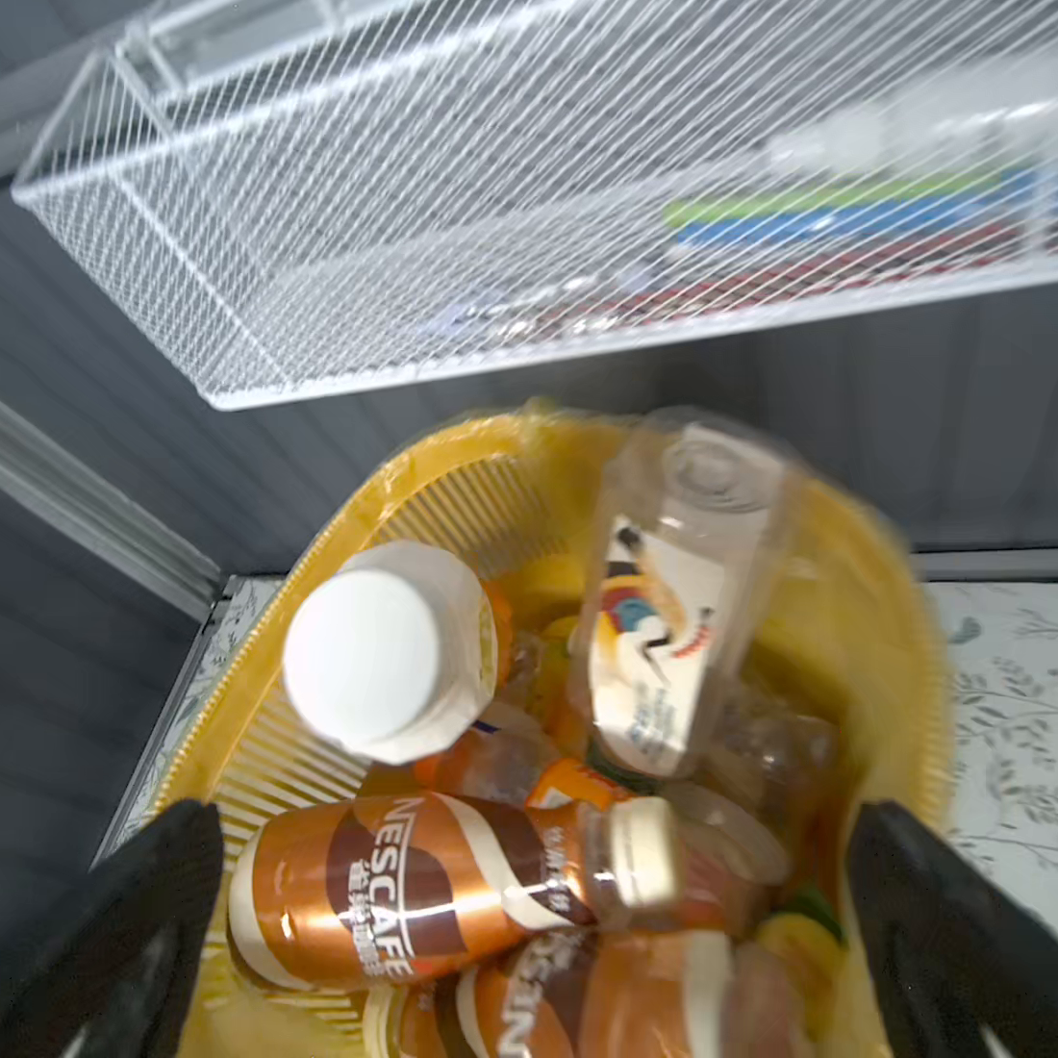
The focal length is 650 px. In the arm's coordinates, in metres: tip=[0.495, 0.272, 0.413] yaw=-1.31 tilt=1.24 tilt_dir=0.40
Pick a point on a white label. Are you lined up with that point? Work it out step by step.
White label: pixel (655, 642)
Spot straight below the gripper: (684, 959)
Error right in the image ≈ 0.004 m
Error up in the image ≈ 0.083 m
Image right, in the arm's axes = (cos(yaw), sin(yaw)) = (cos(-1.31), sin(-1.31)) = (0.258, -0.966)
Image up, in the arm's axes = (-sin(yaw), cos(yaw)) = (0.966, 0.258)
Move = error right × image right + error up × image up = 0.004 × (0.258, -0.966) + 0.083 × (0.966, 0.258) = (0.081, 0.018) m
Goal = tip + move = (0.495, 0.272) + (0.081, 0.018) = (0.576, 0.290) m
Distance to move = √(0.081² + 0.018²) = 0.083 m
Lined up (within 0.02 m)? 0.083 ≥ 0.02, so no
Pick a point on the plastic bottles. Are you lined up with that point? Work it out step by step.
Plastic bottles: pixel (408, 902)
Spot straight below the gripper: (684, 959)
Error right in the image ≈ -0.090 m
Error up in the image ≈ 0.019 m
Image right, in the arm's axes = (cos(yaw), sin(yaw)) = (cos(-1.31), sin(-1.31)) = (0.258, -0.966)
Image up, in the arm's axes = (-sin(yaw), cos(yaw)) = (0.966, 0.258)
Move = error right × image right + error up × image up = -0.090 × (0.258, -0.966) + 0.019 × (0.966, 0.258) = (-0.005, 0.092) m
Goal = tip + move = (0.495, 0.272) + (-0.005, 0.092) = (0.490, 0.364) m
Distance to move = √((-0.005)² + 0.092²) = 0.092 m
Lined up (within 0.02 m)? 0.092 ≥ 0.02, so no
